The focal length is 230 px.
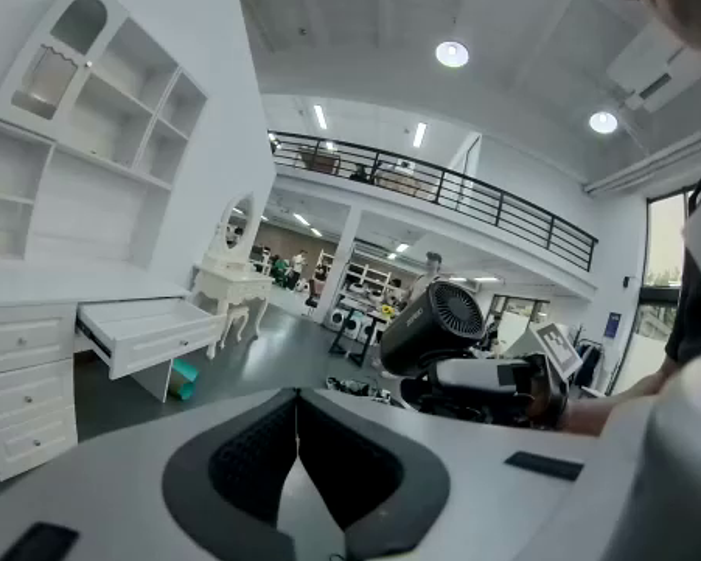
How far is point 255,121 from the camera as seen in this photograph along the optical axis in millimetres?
1871

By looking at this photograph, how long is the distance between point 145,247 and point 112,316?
2.035 ft

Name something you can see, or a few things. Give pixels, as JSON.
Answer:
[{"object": "drawer", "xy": [148, 328]}]

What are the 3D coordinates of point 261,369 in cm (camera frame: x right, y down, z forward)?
(-80.8, 85.3, 203.4)

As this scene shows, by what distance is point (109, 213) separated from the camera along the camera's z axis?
2.744 ft

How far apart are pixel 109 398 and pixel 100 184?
48.24 inches

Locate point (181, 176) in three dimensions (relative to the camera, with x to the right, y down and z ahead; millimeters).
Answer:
(-1033, -668, 1143)

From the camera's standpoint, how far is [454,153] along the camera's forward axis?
221.87 inches

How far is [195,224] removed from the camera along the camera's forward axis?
158.9 cm

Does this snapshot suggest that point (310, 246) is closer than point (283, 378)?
No

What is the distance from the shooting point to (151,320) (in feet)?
2.63

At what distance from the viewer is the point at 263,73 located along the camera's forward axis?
3.88 meters

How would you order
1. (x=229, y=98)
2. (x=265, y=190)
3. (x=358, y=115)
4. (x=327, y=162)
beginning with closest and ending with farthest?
(x=229, y=98)
(x=265, y=190)
(x=327, y=162)
(x=358, y=115)

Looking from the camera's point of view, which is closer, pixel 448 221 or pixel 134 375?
pixel 134 375

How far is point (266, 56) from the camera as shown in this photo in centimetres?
347.5

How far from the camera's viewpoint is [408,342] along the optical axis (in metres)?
0.24

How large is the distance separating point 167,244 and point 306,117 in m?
5.82

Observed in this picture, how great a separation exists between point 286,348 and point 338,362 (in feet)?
2.22
